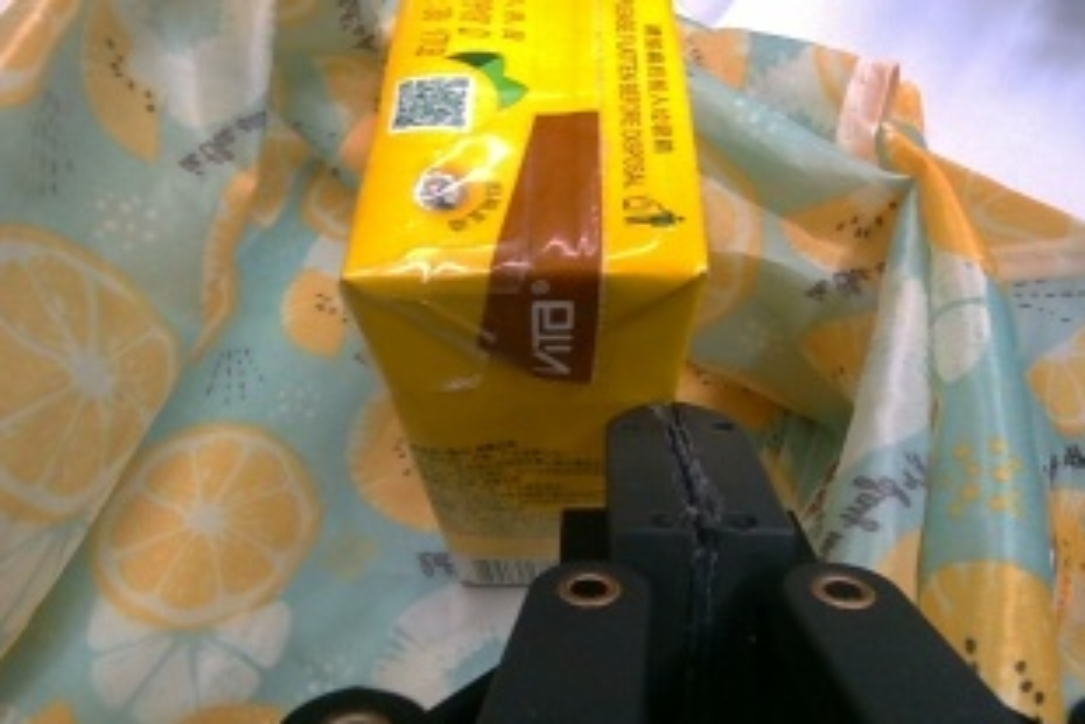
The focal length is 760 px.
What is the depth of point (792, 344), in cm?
16.5
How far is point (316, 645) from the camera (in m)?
0.165
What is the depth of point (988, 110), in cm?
26.1
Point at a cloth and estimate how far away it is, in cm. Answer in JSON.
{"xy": [155, 568], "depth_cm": 16.9}
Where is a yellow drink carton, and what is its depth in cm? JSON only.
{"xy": [526, 264], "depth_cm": 8.0}
